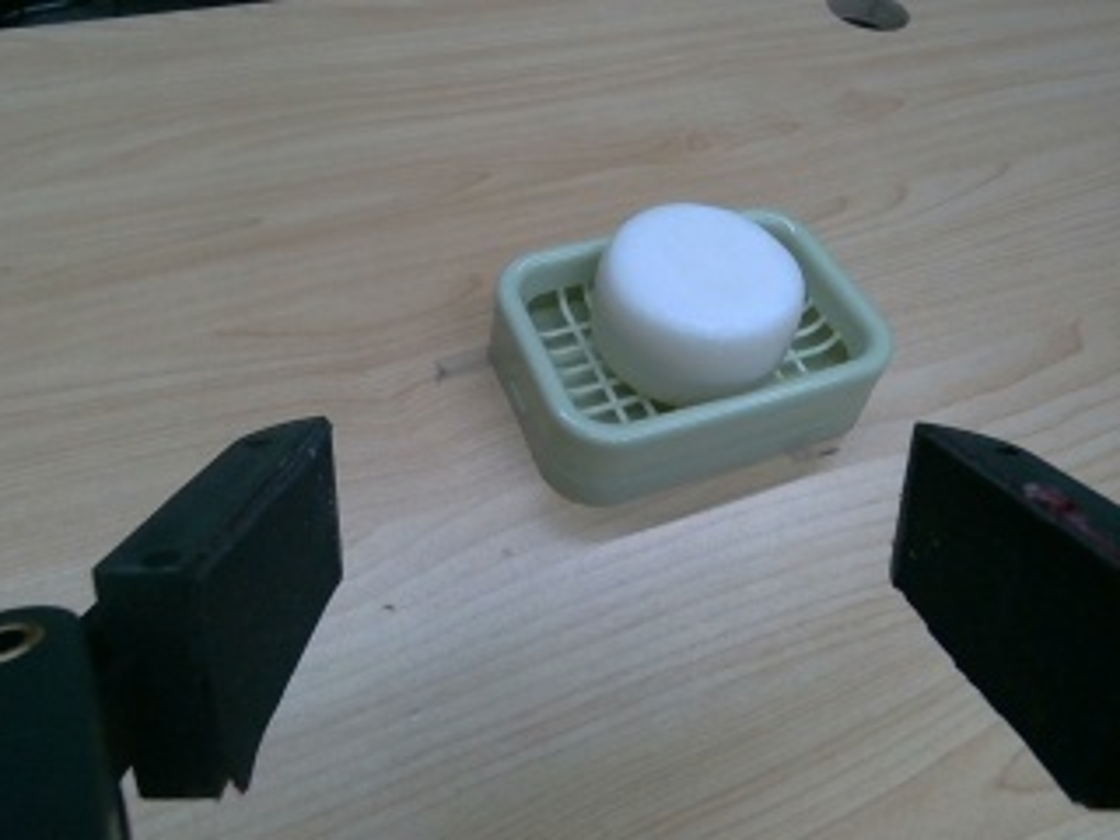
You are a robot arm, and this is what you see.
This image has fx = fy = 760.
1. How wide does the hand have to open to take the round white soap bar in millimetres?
Looks like 63 millimetres.
